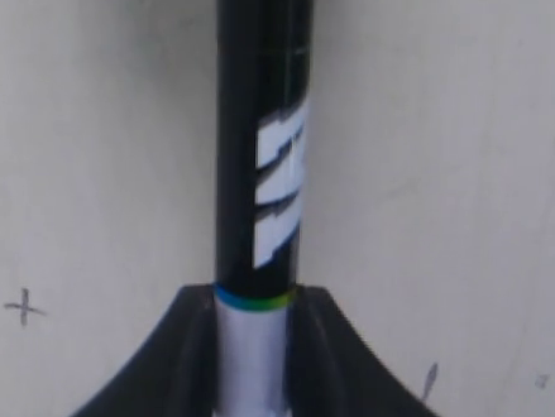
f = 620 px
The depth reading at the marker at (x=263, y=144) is 9.2 centimeters.
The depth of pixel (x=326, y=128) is 14.2 centimeters.
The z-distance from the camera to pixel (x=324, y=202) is 14.8 centimeters.
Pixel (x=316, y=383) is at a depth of 8.9 centimeters.
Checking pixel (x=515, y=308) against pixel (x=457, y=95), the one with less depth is pixel (x=457, y=95).
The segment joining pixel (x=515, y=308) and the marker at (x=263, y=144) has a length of 10.4 centimeters.
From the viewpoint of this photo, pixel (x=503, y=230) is 15.9 centimeters away.
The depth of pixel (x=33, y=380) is 15.4 centimeters.
